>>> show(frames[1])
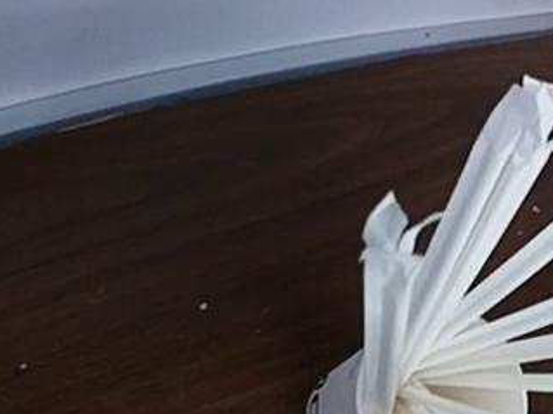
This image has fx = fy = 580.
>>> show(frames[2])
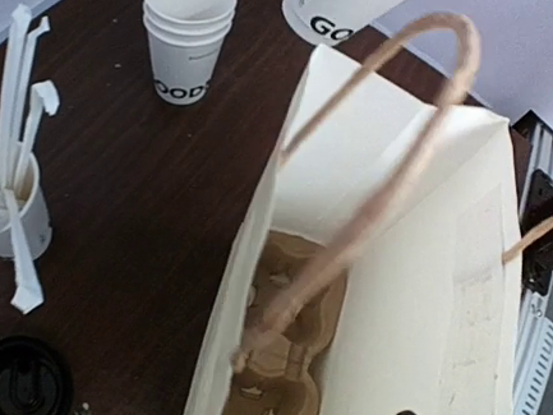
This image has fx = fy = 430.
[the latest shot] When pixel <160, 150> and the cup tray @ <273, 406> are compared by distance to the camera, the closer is the cup tray @ <273, 406>.
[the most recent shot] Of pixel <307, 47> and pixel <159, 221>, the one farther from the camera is pixel <307, 47>.
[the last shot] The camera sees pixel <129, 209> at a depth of 412 mm.
